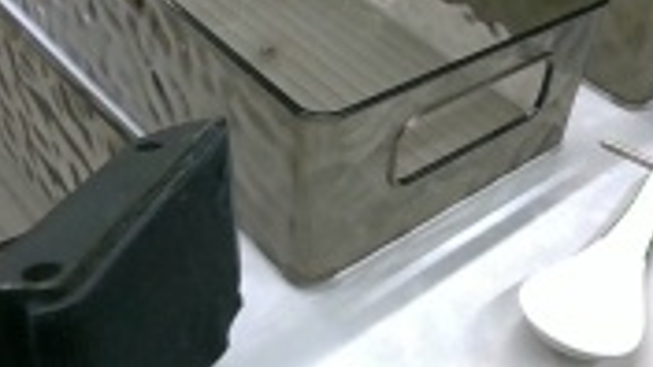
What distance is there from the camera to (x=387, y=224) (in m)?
0.29

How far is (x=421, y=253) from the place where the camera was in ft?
0.99

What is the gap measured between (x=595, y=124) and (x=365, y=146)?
161mm

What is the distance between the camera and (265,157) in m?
0.27

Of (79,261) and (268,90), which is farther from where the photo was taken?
(268,90)

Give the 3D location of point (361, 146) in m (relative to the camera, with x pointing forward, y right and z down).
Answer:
(0.256, 0.012, -0.012)

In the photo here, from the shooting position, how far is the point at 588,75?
0.39 metres

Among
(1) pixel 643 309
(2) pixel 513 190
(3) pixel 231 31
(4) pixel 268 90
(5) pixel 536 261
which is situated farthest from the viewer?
(3) pixel 231 31

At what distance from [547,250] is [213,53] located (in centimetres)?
14.5

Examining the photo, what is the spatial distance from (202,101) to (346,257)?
2.92 inches

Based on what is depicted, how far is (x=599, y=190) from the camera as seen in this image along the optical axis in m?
0.33

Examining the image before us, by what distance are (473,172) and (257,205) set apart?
8.5 centimetres

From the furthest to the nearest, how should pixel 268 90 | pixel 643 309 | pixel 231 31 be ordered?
pixel 231 31
pixel 643 309
pixel 268 90

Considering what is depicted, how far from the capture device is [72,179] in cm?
28.0

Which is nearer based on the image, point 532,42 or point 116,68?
point 532,42

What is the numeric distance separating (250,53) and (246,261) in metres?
0.13

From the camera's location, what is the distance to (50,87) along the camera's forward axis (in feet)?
0.86

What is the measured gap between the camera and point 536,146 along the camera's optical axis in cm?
33.7

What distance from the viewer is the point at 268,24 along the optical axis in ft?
1.36

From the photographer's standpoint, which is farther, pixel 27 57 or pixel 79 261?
pixel 27 57

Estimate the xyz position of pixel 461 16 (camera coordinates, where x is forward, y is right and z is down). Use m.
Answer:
(0.385, 0.066, -0.082)

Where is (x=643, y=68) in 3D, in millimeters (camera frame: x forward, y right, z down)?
(367, 153, -55)

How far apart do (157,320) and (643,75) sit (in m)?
0.34
